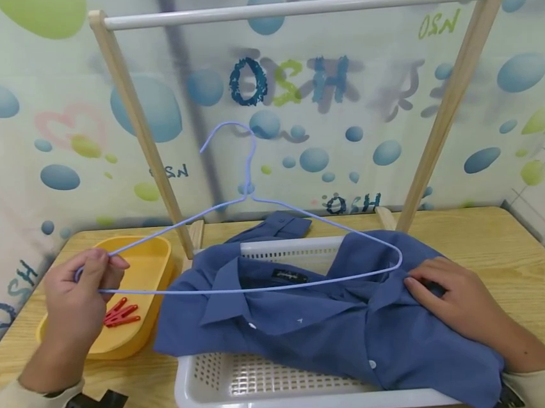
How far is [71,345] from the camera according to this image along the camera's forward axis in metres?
0.30

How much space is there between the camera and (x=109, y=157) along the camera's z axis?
23.24 inches

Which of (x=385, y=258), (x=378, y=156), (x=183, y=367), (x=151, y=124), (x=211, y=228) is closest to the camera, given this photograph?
(x=183, y=367)

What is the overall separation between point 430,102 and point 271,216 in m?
0.40

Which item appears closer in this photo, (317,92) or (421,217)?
(317,92)

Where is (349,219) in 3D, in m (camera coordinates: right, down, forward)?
(0.182, 0.042, 0.719)

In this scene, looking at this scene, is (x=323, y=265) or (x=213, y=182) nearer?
(x=323, y=265)

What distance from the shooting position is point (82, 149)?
1.888 feet

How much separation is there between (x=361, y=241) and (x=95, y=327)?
0.39 meters

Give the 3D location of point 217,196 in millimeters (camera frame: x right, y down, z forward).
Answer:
(-119, -17, 653)

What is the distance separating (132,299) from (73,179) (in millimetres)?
298

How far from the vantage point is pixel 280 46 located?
49.2 centimetres

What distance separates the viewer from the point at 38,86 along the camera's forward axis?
0.49 m

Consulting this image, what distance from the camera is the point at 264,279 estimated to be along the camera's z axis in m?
0.49

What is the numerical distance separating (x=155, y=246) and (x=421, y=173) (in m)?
0.49

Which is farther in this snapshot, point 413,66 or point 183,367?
point 413,66

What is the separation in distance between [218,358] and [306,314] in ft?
0.53

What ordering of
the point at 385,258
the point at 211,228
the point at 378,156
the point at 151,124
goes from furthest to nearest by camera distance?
the point at 211,228 > the point at 378,156 > the point at 151,124 > the point at 385,258

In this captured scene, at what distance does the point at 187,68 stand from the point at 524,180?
2.324 feet

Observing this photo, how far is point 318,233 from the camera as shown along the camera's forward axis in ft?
2.17

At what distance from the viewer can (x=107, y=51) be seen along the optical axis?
33.7cm

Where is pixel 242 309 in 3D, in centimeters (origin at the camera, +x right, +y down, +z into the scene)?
(-4.0, 15.3, 39.4)

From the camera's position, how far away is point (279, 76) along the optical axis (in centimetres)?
52.4
